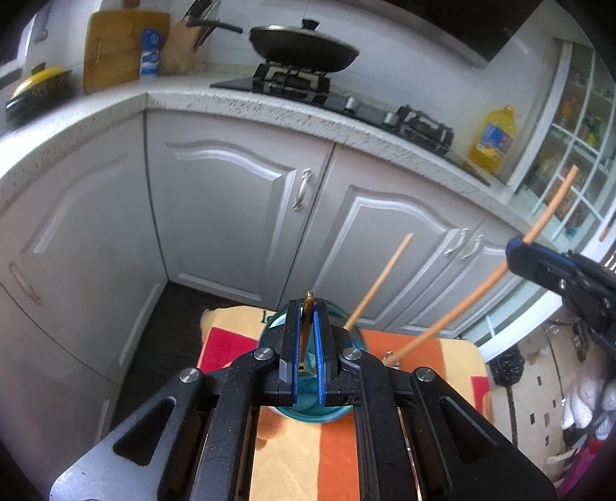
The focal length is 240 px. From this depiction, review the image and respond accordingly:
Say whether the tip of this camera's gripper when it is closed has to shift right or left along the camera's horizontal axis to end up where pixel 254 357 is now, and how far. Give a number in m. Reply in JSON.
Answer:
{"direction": "left", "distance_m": 0.018}

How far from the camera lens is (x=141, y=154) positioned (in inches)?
17.87

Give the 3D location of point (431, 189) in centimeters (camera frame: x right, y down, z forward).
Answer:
(29.1, -14.4, 47.9)

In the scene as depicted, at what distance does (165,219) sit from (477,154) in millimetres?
1248

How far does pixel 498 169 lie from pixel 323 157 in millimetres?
1046

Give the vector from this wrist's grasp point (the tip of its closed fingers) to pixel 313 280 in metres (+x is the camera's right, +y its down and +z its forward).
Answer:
(0.030, 0.053, 0.610)

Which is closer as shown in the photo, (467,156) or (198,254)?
(198,254)

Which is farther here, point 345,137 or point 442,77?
point 442,77

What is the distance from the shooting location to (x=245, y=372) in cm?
7.0

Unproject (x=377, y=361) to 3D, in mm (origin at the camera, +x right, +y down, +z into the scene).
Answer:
(26, 38, 75)

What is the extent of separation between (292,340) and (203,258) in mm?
717

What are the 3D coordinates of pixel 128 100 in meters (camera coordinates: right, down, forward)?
(-0.349, -0.300, 0.298)

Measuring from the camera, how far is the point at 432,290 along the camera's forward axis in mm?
730

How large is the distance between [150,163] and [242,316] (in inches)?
18.34

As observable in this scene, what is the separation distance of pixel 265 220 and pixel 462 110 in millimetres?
984

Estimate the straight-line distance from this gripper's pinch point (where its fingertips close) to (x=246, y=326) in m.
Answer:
0.254

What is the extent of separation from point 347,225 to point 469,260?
0.425 m

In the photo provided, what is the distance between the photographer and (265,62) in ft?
1.788

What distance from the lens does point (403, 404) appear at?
63mm

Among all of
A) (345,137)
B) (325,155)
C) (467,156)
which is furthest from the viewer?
(467,156)

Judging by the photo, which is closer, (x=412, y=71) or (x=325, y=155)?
(x=325, y=155)

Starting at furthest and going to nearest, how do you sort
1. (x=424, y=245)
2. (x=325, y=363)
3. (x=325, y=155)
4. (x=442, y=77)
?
(x=442, y=77) → (x=424, y=245) → (x=325, y=155) → (x=325, y=363)

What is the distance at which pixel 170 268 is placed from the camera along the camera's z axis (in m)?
0.794

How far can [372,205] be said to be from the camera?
1.753ft

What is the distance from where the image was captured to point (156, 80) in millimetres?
476

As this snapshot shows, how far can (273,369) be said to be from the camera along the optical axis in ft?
0.253

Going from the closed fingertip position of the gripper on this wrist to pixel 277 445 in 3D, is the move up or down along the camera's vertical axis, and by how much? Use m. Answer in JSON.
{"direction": "down", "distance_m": 0.221}
